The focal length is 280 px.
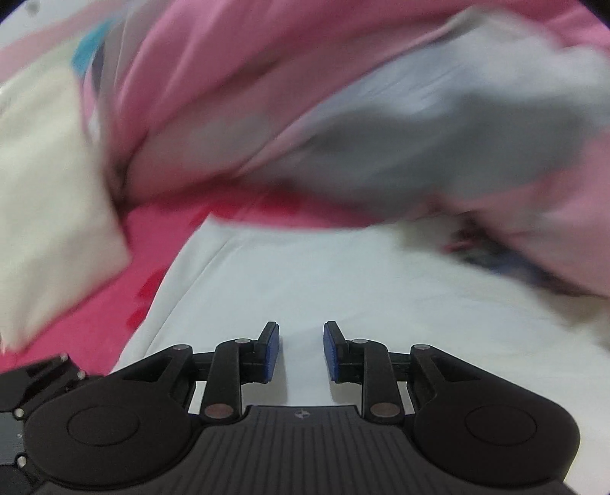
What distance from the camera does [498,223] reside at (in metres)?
0.15

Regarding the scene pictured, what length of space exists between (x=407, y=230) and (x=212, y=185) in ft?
0.66

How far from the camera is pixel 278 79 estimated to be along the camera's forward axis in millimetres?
167

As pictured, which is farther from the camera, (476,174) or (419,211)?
(419,211)

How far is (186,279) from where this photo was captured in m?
0.21

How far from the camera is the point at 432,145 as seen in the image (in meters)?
0.14

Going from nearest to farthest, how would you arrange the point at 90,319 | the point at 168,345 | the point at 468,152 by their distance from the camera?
the point at 468,152 → the point at 168,345 → the point at 90,319

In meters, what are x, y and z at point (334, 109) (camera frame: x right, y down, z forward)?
(0.019, -0.091, 0.153)

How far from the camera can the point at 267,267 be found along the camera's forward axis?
21.2cm

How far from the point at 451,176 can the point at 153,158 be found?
265 mm

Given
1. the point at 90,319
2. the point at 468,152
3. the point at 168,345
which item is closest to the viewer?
the point at 468,152

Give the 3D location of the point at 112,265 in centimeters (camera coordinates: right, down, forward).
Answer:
(-19.6, 0.5, 24.6)

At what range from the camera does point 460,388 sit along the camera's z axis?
0.198 feet

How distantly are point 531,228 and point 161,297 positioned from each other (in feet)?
0.86

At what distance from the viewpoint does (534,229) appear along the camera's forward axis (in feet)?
0.44

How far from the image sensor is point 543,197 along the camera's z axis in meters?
0.12

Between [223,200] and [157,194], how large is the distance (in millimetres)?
94

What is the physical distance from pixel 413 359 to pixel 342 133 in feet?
0.46

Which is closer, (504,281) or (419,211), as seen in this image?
(504,281)

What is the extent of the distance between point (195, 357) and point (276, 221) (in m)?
0.18

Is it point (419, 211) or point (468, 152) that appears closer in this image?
point (468, 152)

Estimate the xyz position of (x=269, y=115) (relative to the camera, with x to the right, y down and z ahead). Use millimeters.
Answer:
(-25, -106, 188)

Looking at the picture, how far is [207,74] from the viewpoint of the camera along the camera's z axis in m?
0.16
